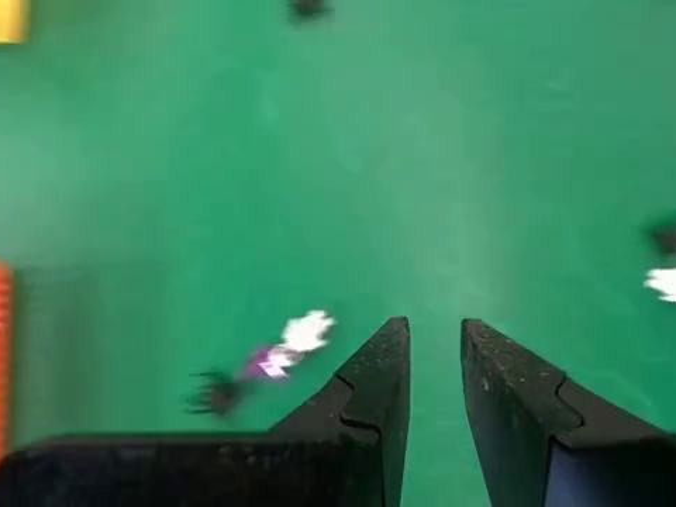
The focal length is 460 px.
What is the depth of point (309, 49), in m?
0.286
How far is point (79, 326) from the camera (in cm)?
25.4
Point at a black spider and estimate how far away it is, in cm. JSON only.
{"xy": [217, 396], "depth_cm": 24.9}
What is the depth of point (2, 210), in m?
0.263
